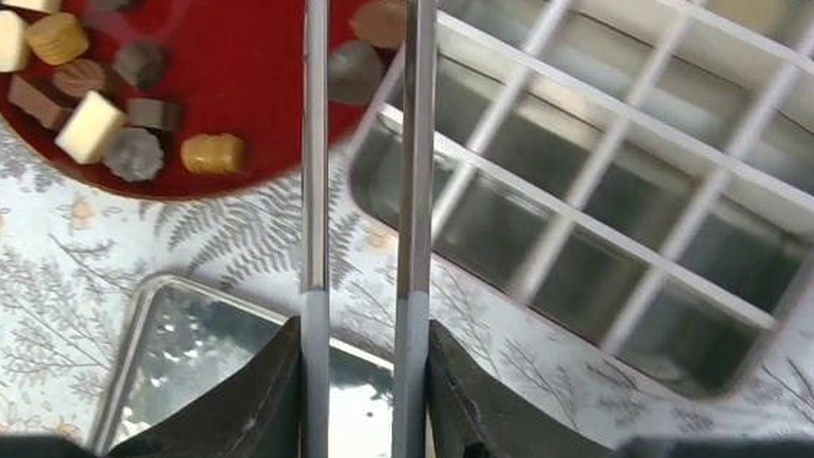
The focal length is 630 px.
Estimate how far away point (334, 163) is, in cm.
32.7
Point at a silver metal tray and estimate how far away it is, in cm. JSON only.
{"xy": [706, 197], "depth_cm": 24.4}
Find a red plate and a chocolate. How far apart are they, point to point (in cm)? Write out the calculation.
Red plate: at (229, 31), depth ≈ 33.7 cm
Chocolate: at (139, 64), depth ≈ 32.3 cm
Gap in the image plane ≈ 4.9 cm
Depth gap = 33.7 - 32.3 = 1.4 cm
Total distance = √(gap in the image plane² + depth gap²) = √(4.9² + 1.4²) = 5.1 cm
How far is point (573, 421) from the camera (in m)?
0.302
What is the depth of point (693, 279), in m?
0.242
